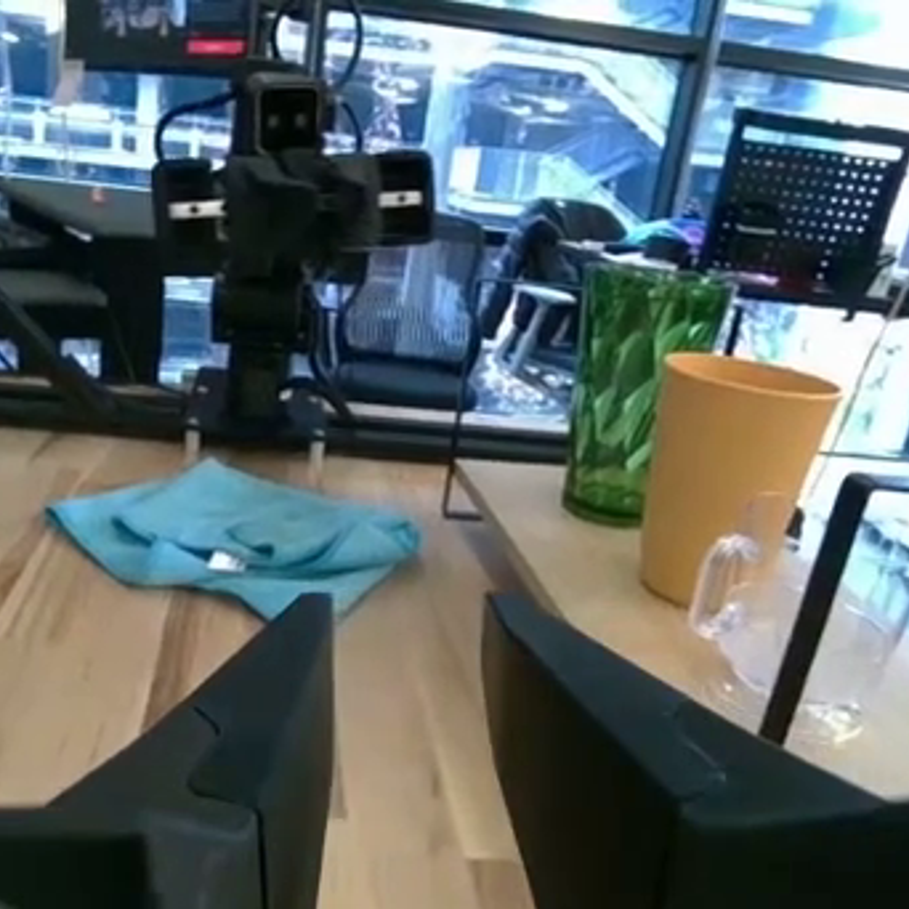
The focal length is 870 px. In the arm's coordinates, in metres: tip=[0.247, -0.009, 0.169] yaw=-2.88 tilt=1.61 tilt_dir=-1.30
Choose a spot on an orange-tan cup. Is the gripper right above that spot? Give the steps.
Orange-tan cup: pixel (742, 410)
Going straight down, the gripper lands: below the picture
Offset right in the picture: about 0.185 m
Offset up in the picture: about 0.309 m
Picture right, in the arm's axes = (cos(yaw), sin(yaw)) = (cos(-2.88), sin(-2.88)) = (-0.966, -0.259)
Picture up, in the arm's axes = (-sin(yaw), cos(yaw)) = (0.259, -0.966)
Move = offset right * picture right + offset up * picture up = 0.185 * (-0.966, -0.259) + 0.309 * (0.259, -0.966) = (-0.099, -0.346) m
Target = tip + move = (0.247, -0.009) + (-0.099, -0.346) = (0.148, -0.355) m
Distance to move = sqrt((-0.099)^2 + (-0.346)^2) = 0.360 m
Lined up (within 0.02 m)? 0.360 >= 0.02, so no
